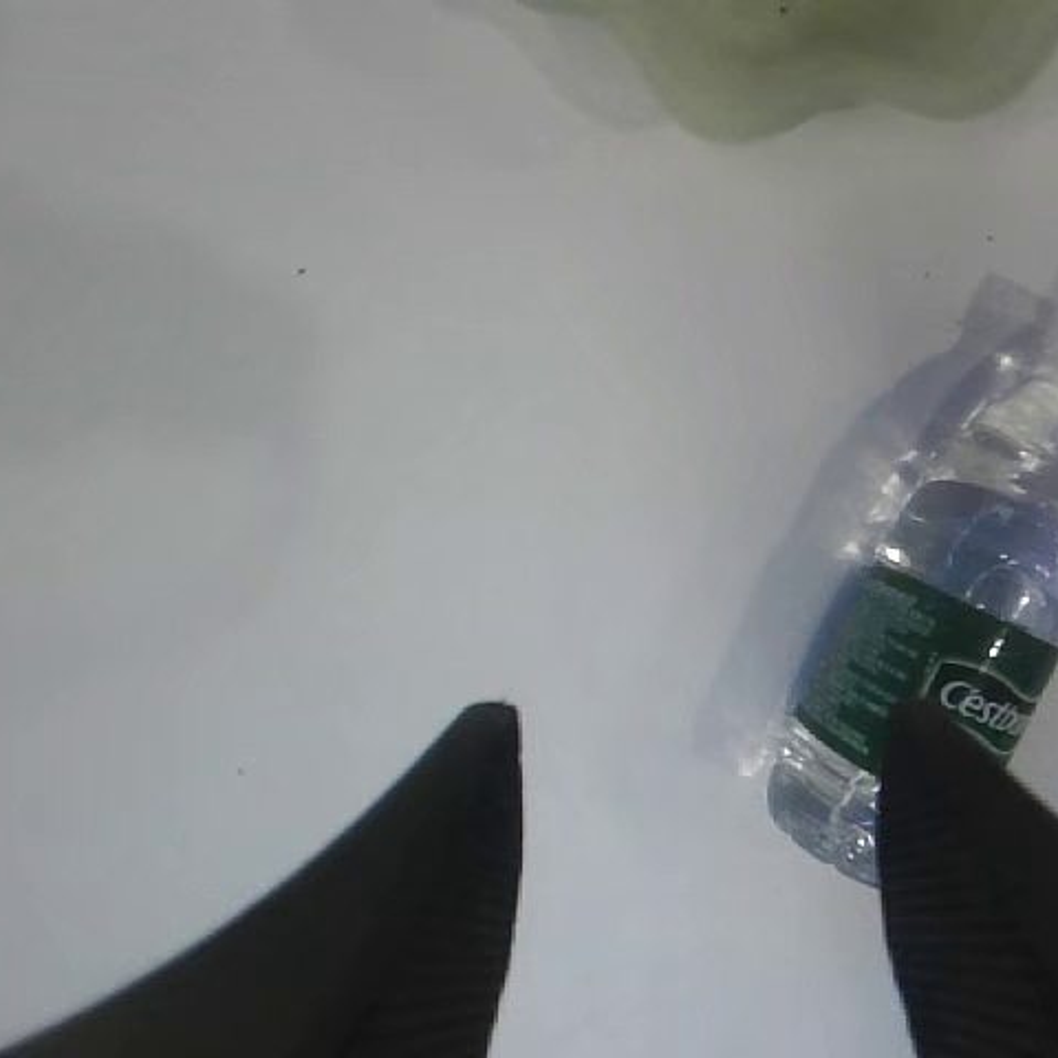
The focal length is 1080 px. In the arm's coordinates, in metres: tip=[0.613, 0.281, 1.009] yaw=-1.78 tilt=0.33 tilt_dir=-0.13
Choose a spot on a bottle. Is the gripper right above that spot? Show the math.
Bottle: at (970, 594)
Where the gripper would land: (707, 564)
Error right in the image: about 0.072 m
Error up in the image: about -0.001 m
Image right, in the arm's axes = (cos(yaw), sin(yaw)) = (cos(-1.78), sin(-1.78)) = (-0.208, -0.978)
Image up, in the arm's axes = (-sin(yaw), cos(yaw)) = (0.978, -0.208)
Move = error right * image right + error up * image up = 0.072 * (-0.208, -0.978) + (-0.001) * (0.978, -0.208) = (-0.016, -0.070) m
Target = tip + move = (0.613, 0.281) + (-0.016, -0.070) = (0.597, 0.211) m
Length of the move = sqrt((-0.016)^2 + (-0.070)^2) = 0.072 m
Lined up (within 0.02 m)? 0.072 >= 0.02, so no
